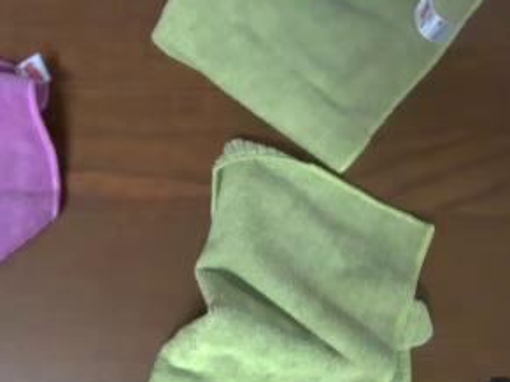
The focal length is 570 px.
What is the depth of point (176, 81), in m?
0.42
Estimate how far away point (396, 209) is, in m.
0.40
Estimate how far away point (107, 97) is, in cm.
41.4
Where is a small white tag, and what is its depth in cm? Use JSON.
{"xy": [435, 27], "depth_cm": 41.7}
